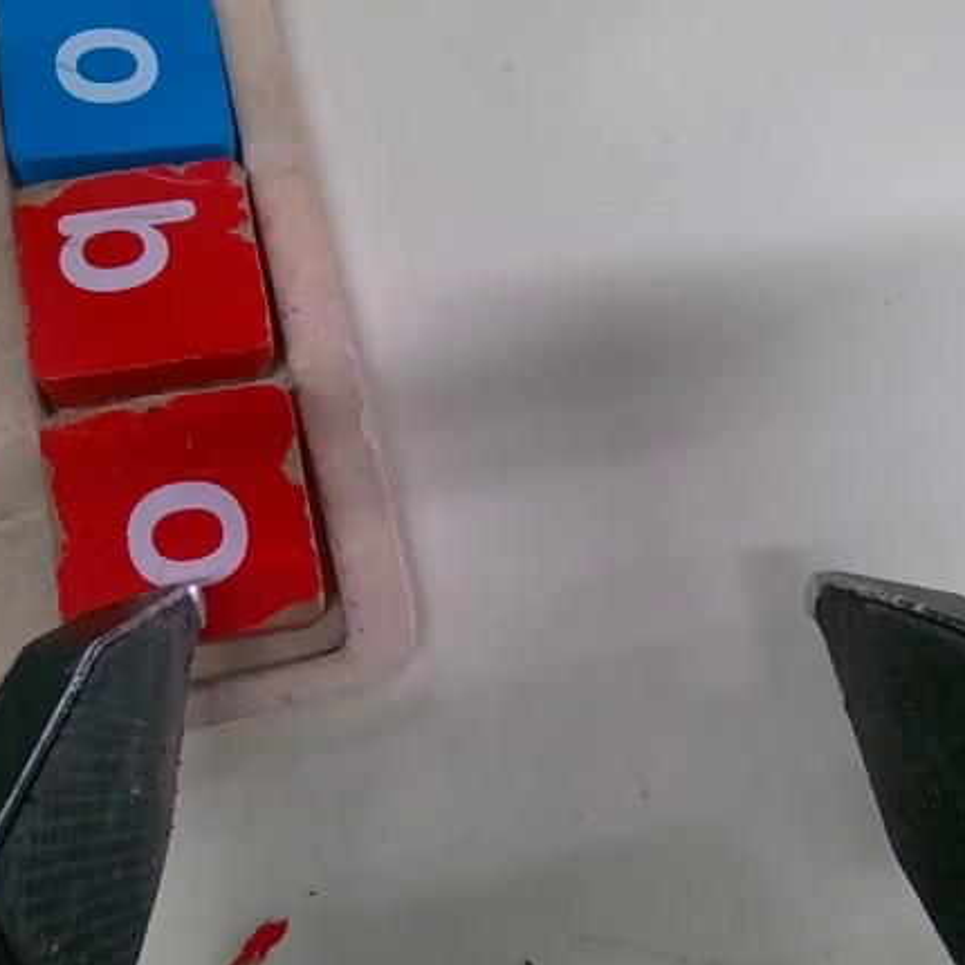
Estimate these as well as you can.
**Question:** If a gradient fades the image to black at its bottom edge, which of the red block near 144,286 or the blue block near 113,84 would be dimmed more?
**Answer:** the red block

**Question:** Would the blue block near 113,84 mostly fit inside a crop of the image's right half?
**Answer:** no

